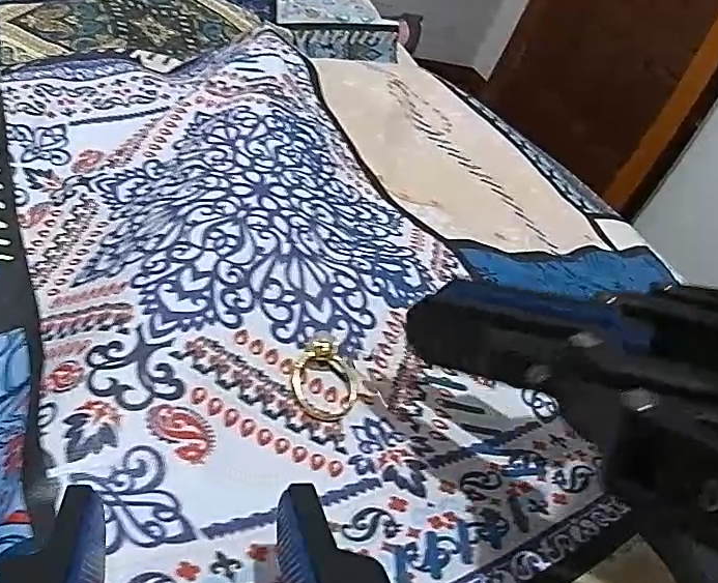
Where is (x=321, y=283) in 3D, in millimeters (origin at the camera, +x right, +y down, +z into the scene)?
(-12, -3, 204)

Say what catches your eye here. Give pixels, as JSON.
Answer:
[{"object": "gold ring", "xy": [324, 379]}]

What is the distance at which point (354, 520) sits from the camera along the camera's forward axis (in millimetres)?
152

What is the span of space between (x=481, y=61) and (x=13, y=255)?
236.9 cm

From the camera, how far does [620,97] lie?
5.736 feet

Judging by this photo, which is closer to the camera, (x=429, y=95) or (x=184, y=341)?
(x=184, y=341)

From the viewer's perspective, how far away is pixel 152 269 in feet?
0.605

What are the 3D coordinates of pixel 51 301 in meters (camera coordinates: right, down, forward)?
(-0.104, 0.003, 0.199)

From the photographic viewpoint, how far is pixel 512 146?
0.429m

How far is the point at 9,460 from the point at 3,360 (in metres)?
0.052

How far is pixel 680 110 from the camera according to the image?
3.748 feet

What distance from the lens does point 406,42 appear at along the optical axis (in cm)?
165.7

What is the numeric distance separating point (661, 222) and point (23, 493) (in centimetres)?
136.3

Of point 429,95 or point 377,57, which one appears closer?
point 429,95

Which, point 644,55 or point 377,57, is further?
point 644,55

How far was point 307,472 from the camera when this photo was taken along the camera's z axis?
0.160 m

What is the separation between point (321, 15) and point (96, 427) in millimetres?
565

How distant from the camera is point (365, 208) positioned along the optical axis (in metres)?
0.266
